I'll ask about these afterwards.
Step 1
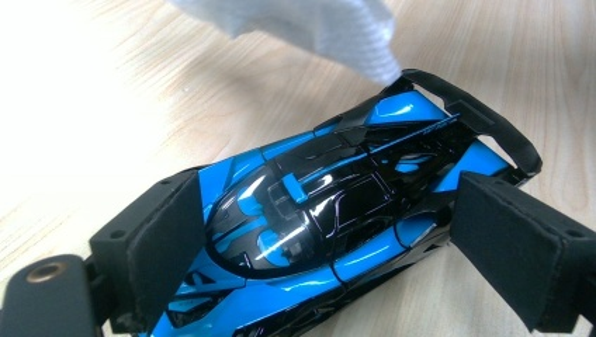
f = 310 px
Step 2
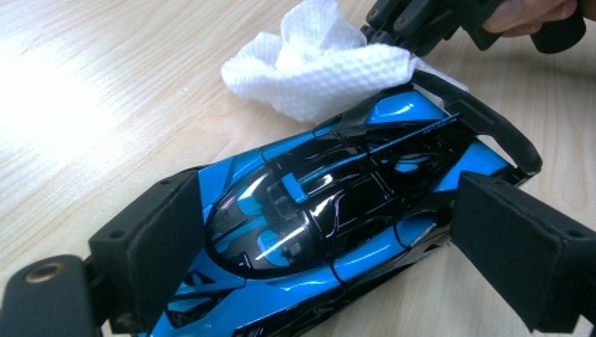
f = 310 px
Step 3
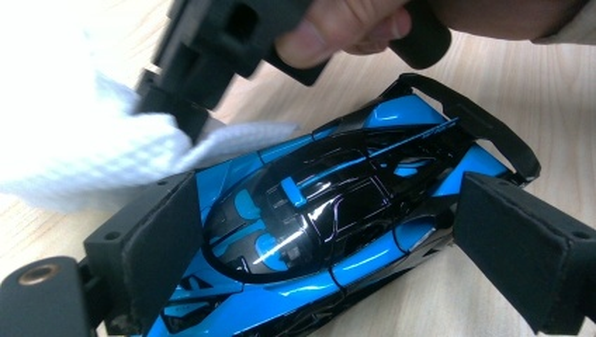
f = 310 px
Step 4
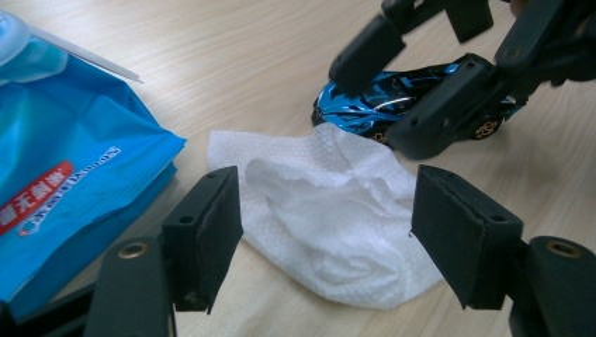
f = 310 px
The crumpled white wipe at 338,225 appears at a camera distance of 16.0 cm.
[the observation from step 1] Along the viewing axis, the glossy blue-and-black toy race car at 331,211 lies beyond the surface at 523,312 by 2.8 cm.
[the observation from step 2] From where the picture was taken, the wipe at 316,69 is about 12.8 cm away.
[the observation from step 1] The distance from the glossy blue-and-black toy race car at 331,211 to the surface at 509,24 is 24.4 cm.
